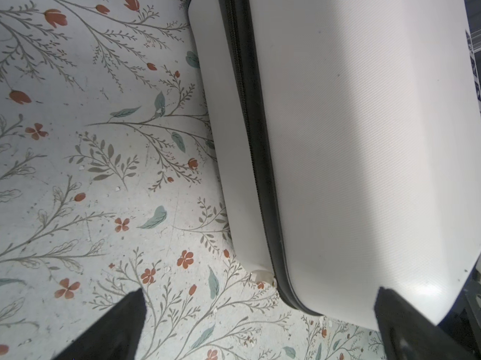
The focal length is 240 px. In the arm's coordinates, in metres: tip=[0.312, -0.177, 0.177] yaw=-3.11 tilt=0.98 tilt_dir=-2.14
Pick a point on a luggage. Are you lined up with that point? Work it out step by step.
Luggage: pixel (341, 84)
Where the gripper would land if lowered vertically: (139, 272)
Offset right in the image: about 0.041 m
Offset up in the image: about 0.100 m
Image right, in the arm's axes = (cos(yaw), sin(yaw)) = (cos(-3.11), sin(-3.11)) = (-1.000, -0.032)
Image up, in the arm's axes = (-sin(yaw), cos(yaw)) = (0.032, -1.000)
Move = offset right * image right + offset up * image up = 0.041 * (-1.000, -0.032) + 0.100 * (0.032, -1.000) = (-0.038, -0.101) m
Target = tip + move = (0.312, -0.177) + (-0.038, -0.101) = (0.274, -0.278) m
Distance to move = sqrt((-0.038)^2 + (-0.101)^2) = 0.108 m
Lined up (within 0.02 m)? 0.108 >= 0.02, so no
